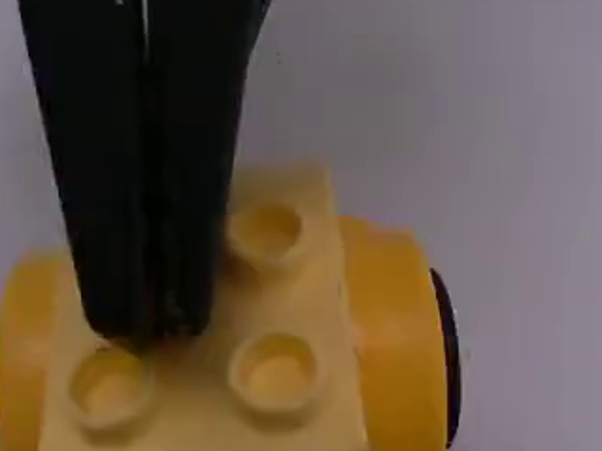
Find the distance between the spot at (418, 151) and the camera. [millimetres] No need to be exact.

154

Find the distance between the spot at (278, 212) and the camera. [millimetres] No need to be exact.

89

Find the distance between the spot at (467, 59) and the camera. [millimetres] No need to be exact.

174

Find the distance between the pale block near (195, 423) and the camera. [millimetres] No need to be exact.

72

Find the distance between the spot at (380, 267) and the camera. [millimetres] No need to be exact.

93

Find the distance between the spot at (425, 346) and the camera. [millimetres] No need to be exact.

89

